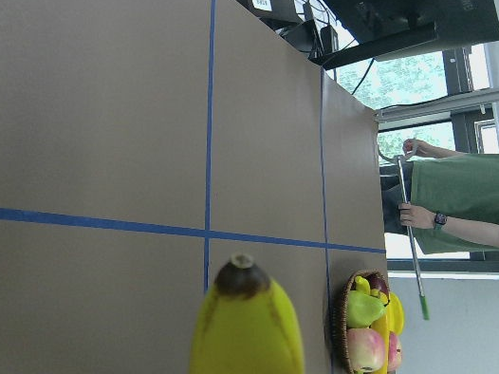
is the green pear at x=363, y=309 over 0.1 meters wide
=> No
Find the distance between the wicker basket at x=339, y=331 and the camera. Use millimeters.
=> About 845 millimeters
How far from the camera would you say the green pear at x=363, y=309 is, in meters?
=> About 0.853 meters
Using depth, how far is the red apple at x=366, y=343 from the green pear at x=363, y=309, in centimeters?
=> About 6.0 centimeters
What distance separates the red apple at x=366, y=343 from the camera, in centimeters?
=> About 82.4 centimeters
